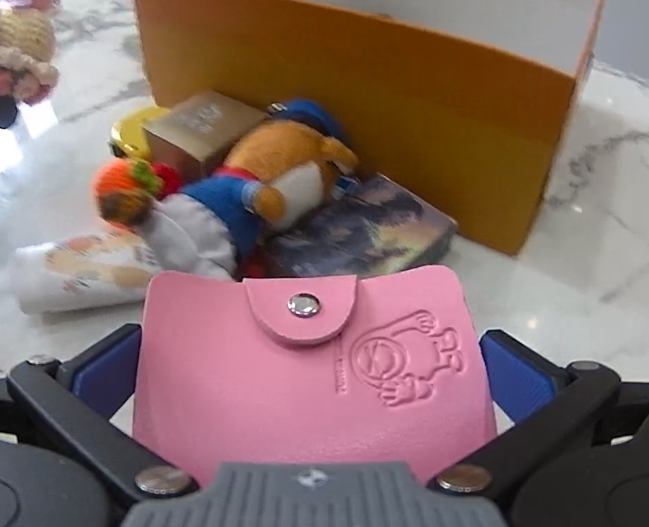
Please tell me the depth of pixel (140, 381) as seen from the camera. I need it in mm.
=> 119 millimeters
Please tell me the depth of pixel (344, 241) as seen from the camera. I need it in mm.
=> 255 millimeters
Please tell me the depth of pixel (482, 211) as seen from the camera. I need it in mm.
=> 266 millimeters
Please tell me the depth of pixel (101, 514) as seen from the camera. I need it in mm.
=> 51 millimeters
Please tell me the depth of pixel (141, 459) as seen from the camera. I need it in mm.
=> 64 millimeters
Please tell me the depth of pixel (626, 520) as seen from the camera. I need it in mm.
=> 47 millimeters
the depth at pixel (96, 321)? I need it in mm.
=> 249 millimeters
